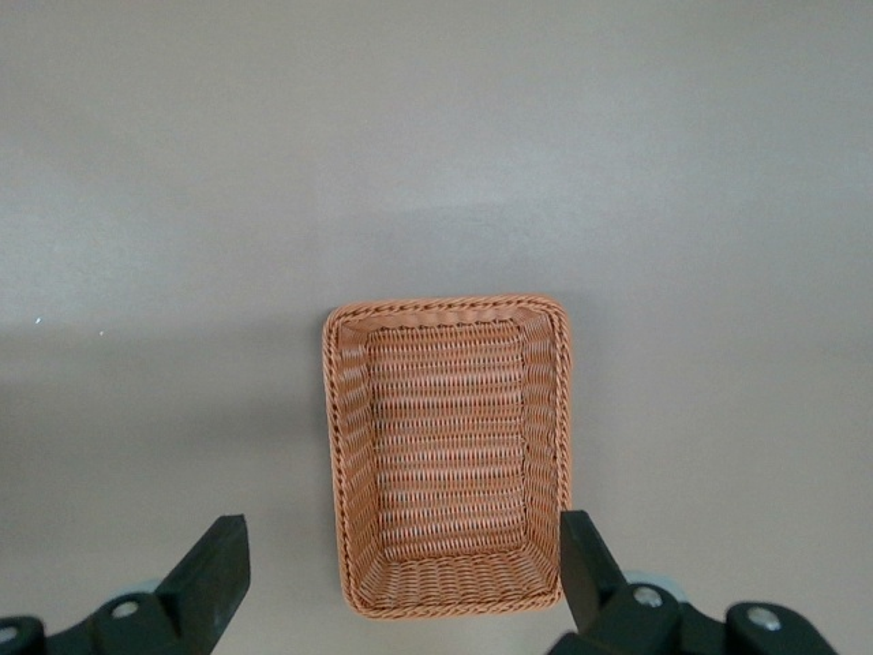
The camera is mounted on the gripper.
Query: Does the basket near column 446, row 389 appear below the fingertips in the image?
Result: No.
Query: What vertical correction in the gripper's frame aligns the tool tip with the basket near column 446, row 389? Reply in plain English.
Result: Move 2.1 inches down.
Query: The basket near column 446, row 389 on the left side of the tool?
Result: no
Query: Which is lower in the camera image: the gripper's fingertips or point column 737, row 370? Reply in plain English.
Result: In the camera image, the gripper's fingertips appear lower than point column 737, row 370.
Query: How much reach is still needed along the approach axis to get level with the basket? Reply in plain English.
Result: Around 16.1 inches to go.
